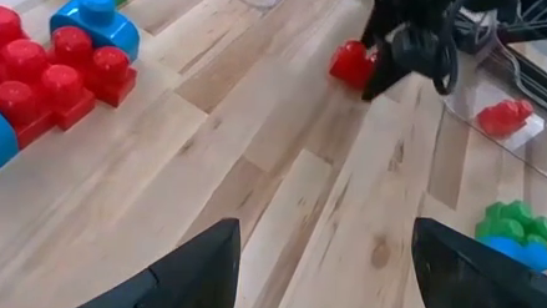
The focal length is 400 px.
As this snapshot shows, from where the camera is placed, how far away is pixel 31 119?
28.5cm

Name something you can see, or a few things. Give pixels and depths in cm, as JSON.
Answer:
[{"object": "block", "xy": [353, 62], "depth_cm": 45.2}]

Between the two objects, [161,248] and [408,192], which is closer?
[161,248]

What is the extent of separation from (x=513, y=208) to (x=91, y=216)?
392 mm

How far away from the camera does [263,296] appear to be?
0.970 ft

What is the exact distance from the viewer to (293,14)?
50.5 cm

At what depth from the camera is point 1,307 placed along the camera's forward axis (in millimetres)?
239

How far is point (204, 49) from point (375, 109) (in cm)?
20.0

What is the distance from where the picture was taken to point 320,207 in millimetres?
358

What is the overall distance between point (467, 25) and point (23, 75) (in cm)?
59.4

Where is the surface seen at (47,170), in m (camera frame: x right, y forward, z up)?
(-0.159, 0.292, -0.012)

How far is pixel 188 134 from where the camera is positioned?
352 mm

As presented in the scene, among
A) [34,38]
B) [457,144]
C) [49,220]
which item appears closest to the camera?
[49,220]

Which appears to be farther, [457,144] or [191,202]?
[457,144]

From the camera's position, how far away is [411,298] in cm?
33.9

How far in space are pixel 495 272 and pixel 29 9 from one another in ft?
1.356

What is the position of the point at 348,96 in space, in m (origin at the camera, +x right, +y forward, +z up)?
(0.085, 0.457, 0.065)

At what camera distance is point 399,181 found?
1.349 ft
